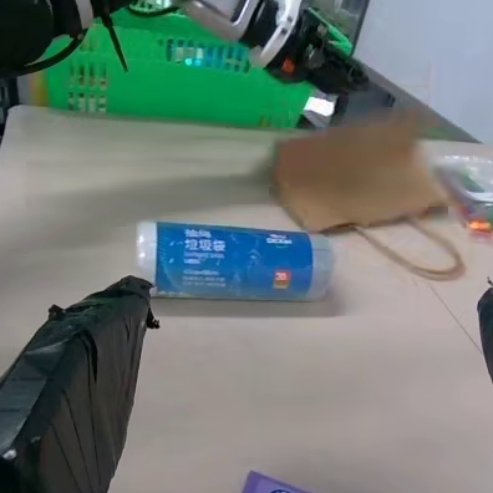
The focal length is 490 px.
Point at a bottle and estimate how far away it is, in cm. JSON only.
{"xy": [189, 260], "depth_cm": 33.5}
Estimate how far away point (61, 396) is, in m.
0.063
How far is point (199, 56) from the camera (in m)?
0.542
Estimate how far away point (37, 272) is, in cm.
35.5
